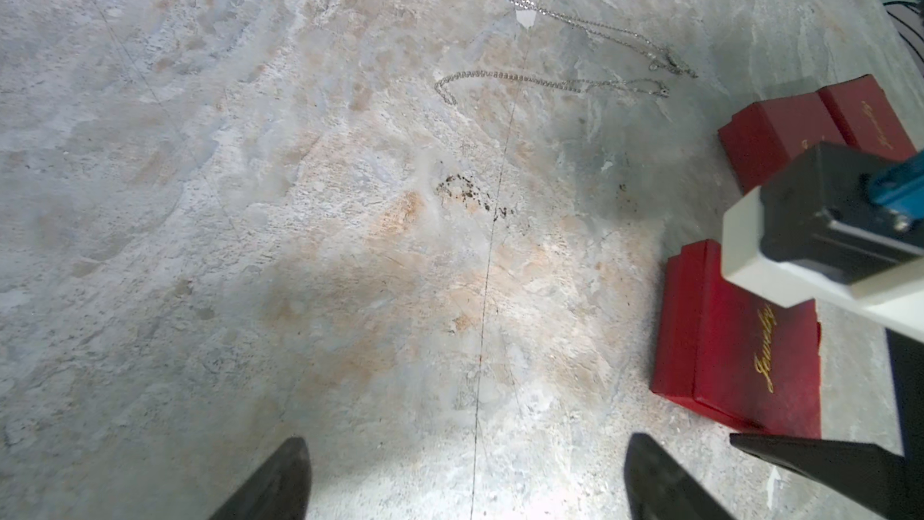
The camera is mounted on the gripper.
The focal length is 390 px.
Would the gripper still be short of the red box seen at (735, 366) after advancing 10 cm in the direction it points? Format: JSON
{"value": false}
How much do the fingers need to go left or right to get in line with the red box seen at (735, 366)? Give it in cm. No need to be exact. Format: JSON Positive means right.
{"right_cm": 14}
